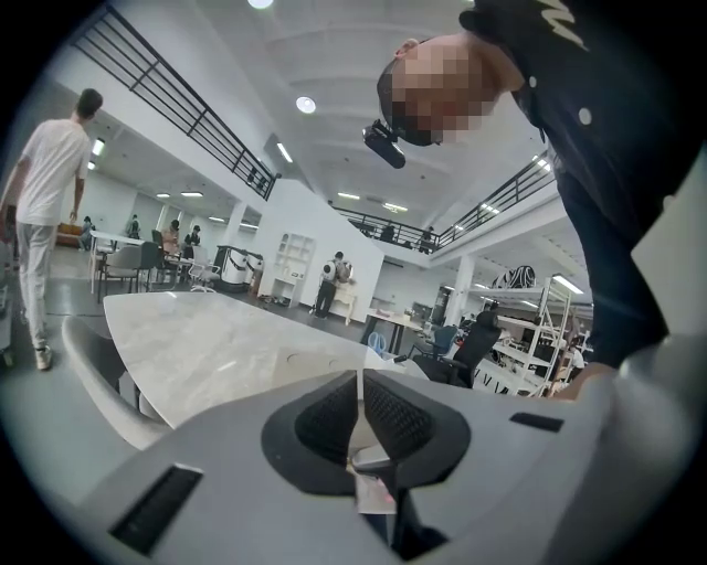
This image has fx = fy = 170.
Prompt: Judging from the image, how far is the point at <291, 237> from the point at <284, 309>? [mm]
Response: Around 1999 mm

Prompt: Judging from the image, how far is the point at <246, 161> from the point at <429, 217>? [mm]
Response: Around 7584 mm

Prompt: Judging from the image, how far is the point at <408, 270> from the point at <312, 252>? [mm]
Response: Around 3512 mm

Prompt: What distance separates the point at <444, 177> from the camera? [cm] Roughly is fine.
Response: Around 478 cm

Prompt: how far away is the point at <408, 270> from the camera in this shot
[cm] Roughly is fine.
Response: Around 593 cm

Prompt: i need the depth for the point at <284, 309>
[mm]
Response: Around 3619 mm

